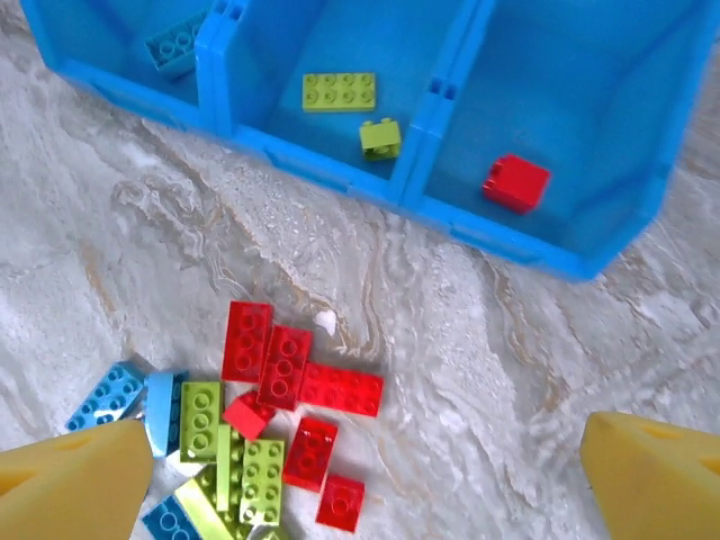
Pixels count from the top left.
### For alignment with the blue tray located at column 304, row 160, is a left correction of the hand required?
yes

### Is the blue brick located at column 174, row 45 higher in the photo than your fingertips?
Yes.

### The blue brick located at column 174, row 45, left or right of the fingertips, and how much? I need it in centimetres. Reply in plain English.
For the fingers to line up with the blue brick located at column 174, row 45, the hand should shift 16.6 cm to the left.

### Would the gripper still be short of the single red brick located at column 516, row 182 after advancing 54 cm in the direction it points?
no

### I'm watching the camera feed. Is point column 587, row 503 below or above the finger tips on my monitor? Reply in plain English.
Point column 587, row 503 appears below the finger tips in the image.

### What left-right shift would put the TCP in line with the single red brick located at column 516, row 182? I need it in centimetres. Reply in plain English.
The off-center distance of the single red brick located at column 516, row 182 from the gripper centerline is 12.5 cm to the right.

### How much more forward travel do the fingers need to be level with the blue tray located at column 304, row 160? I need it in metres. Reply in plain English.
Ignoring sideways offset, the blue tray located at column 304, row 160 is ahead of the fingertips along the gripper's pointing direction by 0.270 m.

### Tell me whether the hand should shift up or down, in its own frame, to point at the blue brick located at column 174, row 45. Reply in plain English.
To aim directly at the blue brick located at column 174, row 45, the end effector must shift, in its own frame, up.

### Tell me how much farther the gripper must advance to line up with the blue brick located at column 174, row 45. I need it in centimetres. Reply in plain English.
In the pointing direction, the distance still to close between the jaws and the blue brick located at column 174, row 45 is 36.9 cm.

